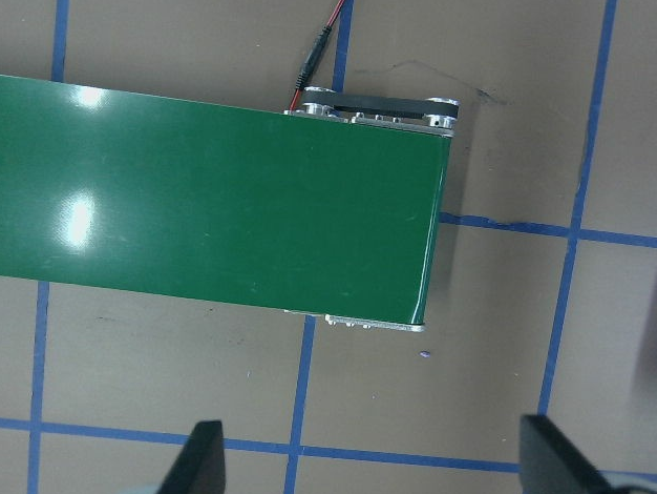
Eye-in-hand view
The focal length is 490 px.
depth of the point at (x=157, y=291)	0.38 meters
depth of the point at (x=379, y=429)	0.47 meters
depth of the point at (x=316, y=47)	0.42 meters
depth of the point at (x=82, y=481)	0.47 meters
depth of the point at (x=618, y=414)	0.48 meters
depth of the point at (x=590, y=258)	0.46 meters
